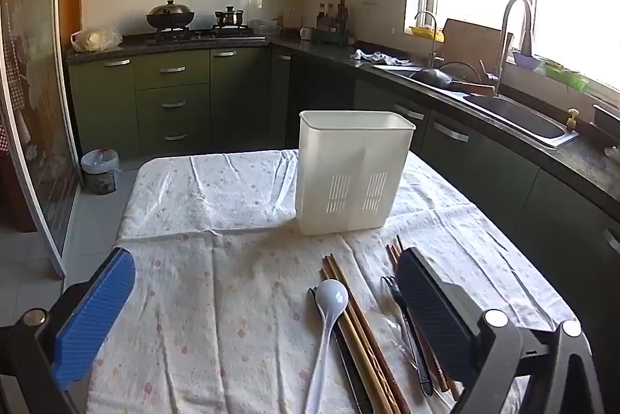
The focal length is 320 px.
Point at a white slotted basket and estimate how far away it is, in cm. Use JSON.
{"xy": [351, 153], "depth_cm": 36.4}
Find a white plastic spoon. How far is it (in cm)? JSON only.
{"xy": [331, 294], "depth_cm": 30.9}
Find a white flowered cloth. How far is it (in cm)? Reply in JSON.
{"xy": [196, 396], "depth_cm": 21.5}
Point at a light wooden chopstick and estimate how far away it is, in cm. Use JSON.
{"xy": [348, 326], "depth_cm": 28.6}
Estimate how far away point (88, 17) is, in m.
1.853
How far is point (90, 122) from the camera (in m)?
1.722
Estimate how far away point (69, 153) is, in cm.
158.1
